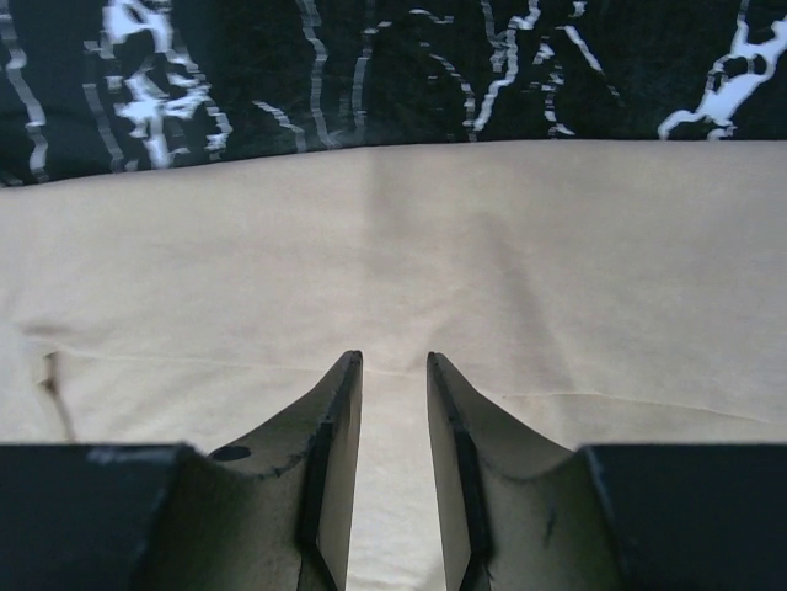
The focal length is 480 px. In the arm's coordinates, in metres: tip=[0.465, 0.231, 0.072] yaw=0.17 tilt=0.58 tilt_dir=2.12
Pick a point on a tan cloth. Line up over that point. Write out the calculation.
Tan cloth: at (599, 282)
Where the gripper would land: (427, 301)
Gap right in the picture: about 0.067 m
Gap up in the picture: about 0.013 m
Picture right, in the arm's axes = (cos(yaw), sin(yaw)) = (cos(0.17), sin(0.17)) = (0.986, 0.169)
Picture up, in the arm's axes = (-sin(yaw), cos(yaw)) = (-0.169, 0.986)
Move = gap right * picture right + gap up * picture up = 0.067 * (0.986, 0.169) + 0.013 * (-0.169, 0.986) = (0.064, 0.024) m
Target = tip + move = (0.465, 0.231) + (0.064, 0.024) = (0.529, 0.255) m
Length of the move = sqrt(0.064^2 + 0.024^2) = 0.068 m
Already lined up (within 0.02 m)? 0.068 >= 0.02, so no
